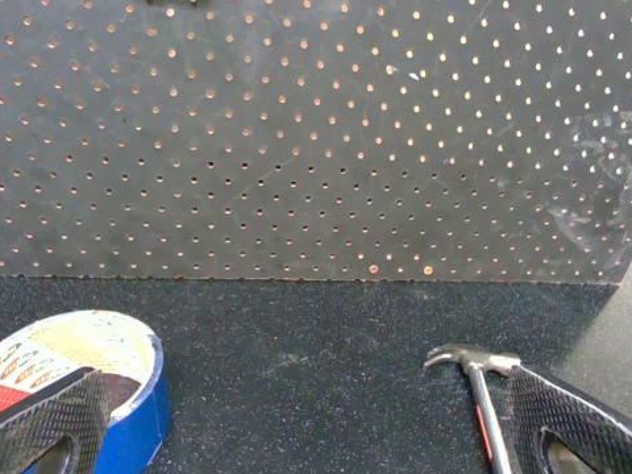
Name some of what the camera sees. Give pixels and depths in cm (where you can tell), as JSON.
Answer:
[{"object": "blue tape roll", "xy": [66, 375]}, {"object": "hammer", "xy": [483, 387], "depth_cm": 28.4}]

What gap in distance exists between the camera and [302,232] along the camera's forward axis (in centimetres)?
35.9

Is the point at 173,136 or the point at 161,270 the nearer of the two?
the point at 173,136

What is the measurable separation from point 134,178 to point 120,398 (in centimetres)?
15.8

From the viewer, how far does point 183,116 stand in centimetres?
30.8

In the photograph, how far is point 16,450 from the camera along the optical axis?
2.61 inches

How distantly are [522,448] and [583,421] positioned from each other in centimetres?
2.3

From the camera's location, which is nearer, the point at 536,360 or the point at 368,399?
the point at 368,399

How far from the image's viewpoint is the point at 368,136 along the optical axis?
33.0cm

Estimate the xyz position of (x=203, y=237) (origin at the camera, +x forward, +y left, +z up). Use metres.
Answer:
(0.350, 0.092, -0.001)

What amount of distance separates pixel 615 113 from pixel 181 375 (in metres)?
0.378

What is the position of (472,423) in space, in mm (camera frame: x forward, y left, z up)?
(269, -97, -116)

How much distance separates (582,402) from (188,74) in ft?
0.968

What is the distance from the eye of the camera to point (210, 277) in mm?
366

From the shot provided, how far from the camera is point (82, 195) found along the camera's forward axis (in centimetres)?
32.4

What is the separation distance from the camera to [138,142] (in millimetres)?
313

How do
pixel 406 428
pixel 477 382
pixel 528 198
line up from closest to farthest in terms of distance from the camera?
pixel 406 428
pixel 477 382
pixel 528 198

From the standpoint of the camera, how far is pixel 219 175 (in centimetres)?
33.0
